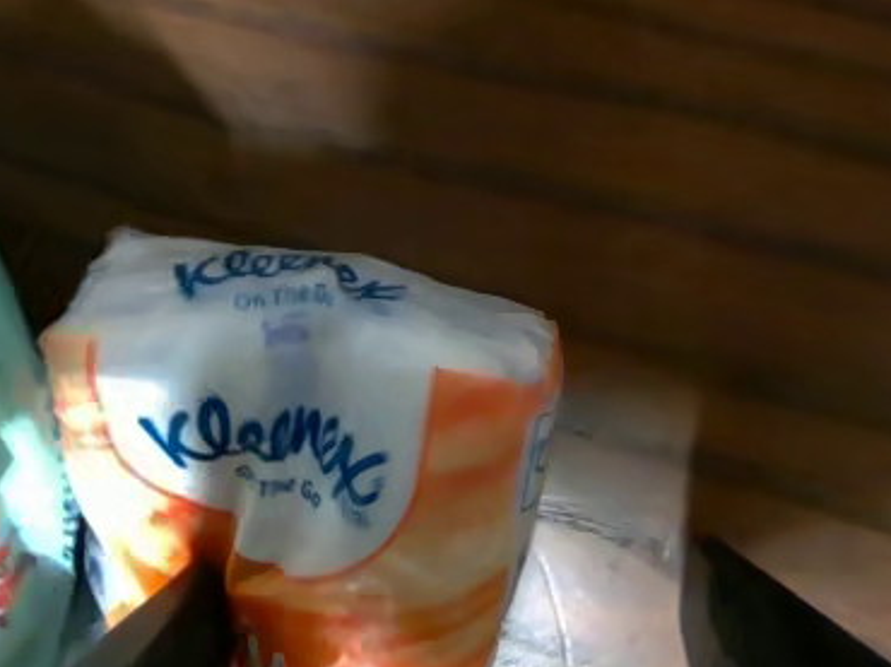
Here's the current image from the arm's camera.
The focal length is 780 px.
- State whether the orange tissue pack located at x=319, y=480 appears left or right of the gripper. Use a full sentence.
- From the hand's current position, the orange tissue pack located at x=319, y=480 is to the left.
